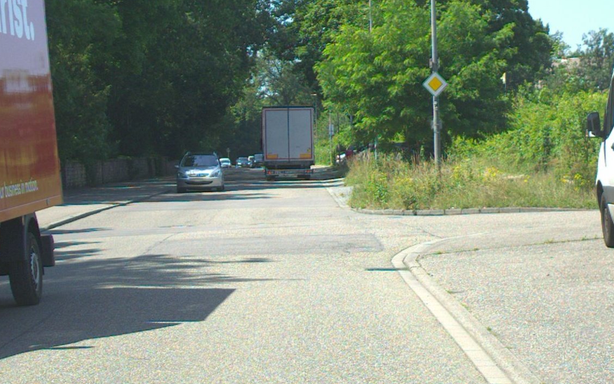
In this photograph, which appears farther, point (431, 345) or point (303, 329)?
point (303, 329)

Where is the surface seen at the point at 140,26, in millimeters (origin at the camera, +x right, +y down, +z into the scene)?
(-6568, -6491, 73431)

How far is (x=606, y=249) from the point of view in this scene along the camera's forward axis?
22201 millimetres

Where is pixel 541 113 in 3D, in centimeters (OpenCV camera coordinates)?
(913, -303, 7229)

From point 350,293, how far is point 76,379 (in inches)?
265

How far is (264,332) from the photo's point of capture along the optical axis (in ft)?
48.1

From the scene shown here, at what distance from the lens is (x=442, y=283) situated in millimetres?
19524

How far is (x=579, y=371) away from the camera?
11.8m

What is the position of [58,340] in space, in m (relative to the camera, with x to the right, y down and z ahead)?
(-1.91, 1.14, 14.31)

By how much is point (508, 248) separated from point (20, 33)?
8873mm

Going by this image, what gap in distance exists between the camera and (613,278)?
18.3 metres

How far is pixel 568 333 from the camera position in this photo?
14.0 m

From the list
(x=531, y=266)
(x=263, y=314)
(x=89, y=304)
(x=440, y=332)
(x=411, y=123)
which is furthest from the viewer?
(x=411, y=123)

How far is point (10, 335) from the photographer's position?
587 inches

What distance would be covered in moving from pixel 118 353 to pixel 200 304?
3962 millimetres

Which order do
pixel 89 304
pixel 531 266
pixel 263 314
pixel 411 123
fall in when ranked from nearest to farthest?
pixel 263 314, pixel 89 304, pixel 531 266, pixel 411 123

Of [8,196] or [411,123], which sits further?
[411,123]

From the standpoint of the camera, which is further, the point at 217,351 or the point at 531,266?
the point at 531,266

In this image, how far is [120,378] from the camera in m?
12.0

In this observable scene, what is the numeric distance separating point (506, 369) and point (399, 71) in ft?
156

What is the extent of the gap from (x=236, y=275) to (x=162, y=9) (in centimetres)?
5783

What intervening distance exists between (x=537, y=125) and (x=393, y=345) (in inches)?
2210

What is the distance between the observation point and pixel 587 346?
13.1 metres
